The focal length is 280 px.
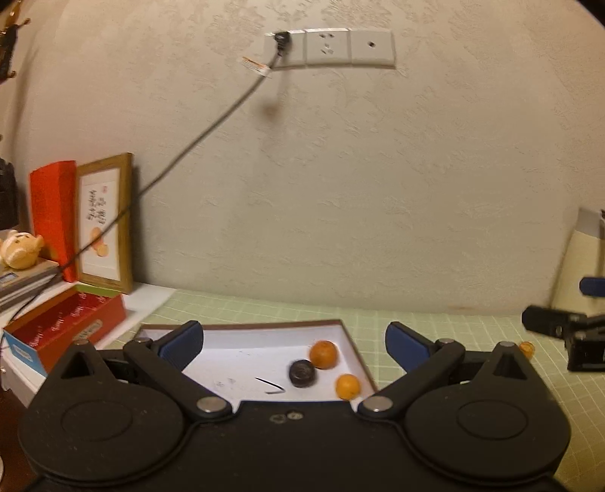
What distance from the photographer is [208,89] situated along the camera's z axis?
1.698ft

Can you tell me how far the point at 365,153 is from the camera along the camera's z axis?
49.7cm

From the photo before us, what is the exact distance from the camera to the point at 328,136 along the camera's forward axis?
50.2 centimetres

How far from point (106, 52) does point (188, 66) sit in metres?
0.372

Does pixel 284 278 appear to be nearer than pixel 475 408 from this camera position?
No

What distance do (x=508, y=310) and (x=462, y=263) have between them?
18.3cm

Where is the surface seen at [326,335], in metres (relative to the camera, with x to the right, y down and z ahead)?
(0.047, 0.128, 0.443)

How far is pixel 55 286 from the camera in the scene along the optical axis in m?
0.610

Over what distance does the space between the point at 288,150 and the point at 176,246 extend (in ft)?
1.166

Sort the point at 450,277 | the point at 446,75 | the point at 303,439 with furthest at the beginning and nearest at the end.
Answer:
1. the point at 450,277
2. the point at 446,75
3. the point at 303,439

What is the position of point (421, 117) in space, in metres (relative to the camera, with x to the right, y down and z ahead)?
(0.236, -0.265, 0.450)

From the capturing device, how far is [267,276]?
0.613 metres

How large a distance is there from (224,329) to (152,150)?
0.475 m

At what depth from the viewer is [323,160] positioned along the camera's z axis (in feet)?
1.700

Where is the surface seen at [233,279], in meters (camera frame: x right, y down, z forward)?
(-0.145, 0.051, 0.633)

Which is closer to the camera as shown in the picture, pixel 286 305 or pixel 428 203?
pixel 428 203

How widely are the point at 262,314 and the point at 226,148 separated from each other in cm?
35.1

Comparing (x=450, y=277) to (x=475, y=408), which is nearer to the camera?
(x=475, y=408)

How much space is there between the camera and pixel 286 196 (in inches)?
21.83

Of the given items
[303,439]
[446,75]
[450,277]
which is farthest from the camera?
[450,277]

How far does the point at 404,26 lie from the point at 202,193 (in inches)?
22.42

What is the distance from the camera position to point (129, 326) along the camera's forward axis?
18.76 inches

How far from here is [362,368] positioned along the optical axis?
331mm
